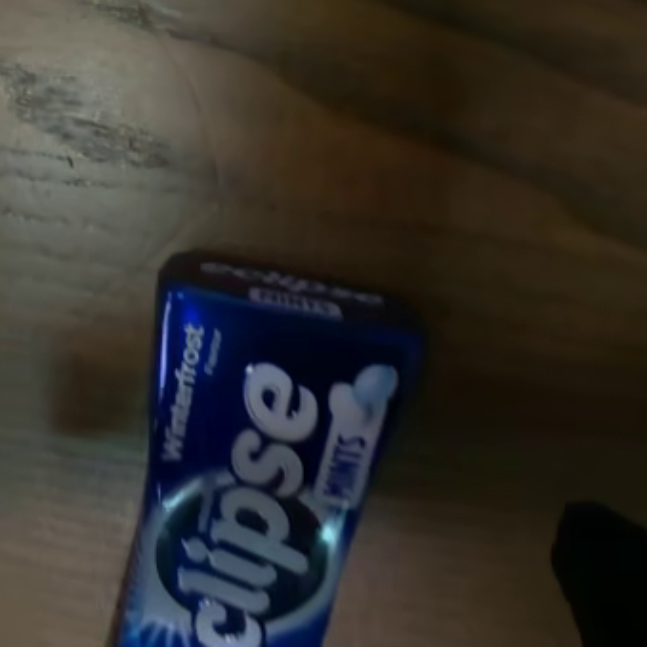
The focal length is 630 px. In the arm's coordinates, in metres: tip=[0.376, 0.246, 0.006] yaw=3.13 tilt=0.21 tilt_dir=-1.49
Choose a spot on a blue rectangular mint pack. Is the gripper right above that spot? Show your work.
Blue rectangular mint pack: pixel (266, 476)
Where the gripper would land: (273, 501)
Gap right in the image ≈ -0.001 m
Gap up in the image ≈ 0.007 m
Image right, in the arm's axes = (cos(yaw), sin(yaw)) = (cos(3.13), sin(3.13)) = (-1.000, 0.012)
Image up, in the arm's axes = (-sin(yaw), cos(yaw)) = (-0.012, -1.000)
Move = gap right × image right + gap up × image up = -0.001 × (-1.000, 0.012) + 0.007 × (-0.012, -1.000) = (0.001, -0.007) m
Target = tip + move = (0.376, 0.246) + (0.001, -0.007) = (0.377, 0.239) m
Length of the move = √(0.001² + (-0.007)²) = 0.007 m
Lined up (within 0.02 m)? 0.007 < 0.02, so yes
